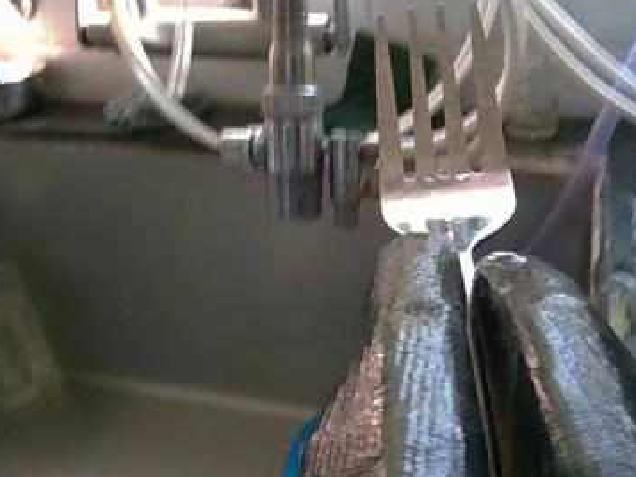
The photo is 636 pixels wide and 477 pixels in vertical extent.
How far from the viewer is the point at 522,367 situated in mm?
67

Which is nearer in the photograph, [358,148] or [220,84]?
[358,148]

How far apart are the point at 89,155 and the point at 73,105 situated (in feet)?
0.21

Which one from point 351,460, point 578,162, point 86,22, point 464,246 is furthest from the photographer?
point 86,22

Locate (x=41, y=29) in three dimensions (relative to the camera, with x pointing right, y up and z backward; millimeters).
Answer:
(-214, 163, -573)

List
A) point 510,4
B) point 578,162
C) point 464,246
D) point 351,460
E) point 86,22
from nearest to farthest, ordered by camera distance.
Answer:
point 351,460, point 464,246, point 510,4, point 578,162, point 86,22

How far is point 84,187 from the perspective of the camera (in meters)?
0.54

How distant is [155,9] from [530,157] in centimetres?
26.3

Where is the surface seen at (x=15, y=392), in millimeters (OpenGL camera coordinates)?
(-242, -124, -594)

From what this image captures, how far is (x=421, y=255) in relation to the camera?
3.33 inches

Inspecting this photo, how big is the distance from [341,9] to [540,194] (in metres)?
0.17

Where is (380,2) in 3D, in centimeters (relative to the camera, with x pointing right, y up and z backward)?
(3.9, 14.8, -44.2)

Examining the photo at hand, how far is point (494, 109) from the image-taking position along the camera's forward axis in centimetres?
13.9

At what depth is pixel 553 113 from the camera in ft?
1.33

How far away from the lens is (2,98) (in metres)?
0.54

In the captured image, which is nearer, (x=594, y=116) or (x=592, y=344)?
(x=592, y=344)

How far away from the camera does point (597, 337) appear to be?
0.07m

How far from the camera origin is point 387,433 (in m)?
0.06

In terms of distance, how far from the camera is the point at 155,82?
0.45 metres

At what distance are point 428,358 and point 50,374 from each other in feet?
1.93

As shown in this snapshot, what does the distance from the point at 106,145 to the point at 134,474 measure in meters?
0.24

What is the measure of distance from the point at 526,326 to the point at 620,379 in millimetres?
11

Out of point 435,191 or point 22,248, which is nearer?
point 435,191
